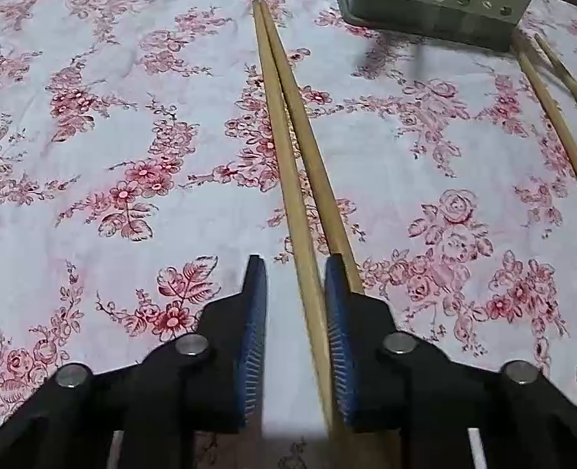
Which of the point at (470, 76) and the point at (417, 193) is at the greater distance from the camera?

the point at (470, 76)

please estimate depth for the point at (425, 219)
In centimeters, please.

15.5 cm

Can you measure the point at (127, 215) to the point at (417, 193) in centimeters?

11.6 cm

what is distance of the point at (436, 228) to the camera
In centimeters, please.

15.3 cm

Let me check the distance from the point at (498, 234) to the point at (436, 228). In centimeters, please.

3.1 cm

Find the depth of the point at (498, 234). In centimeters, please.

15.6 cm

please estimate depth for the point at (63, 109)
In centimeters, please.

15.8 cm

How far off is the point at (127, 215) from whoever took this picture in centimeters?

13.9 cm

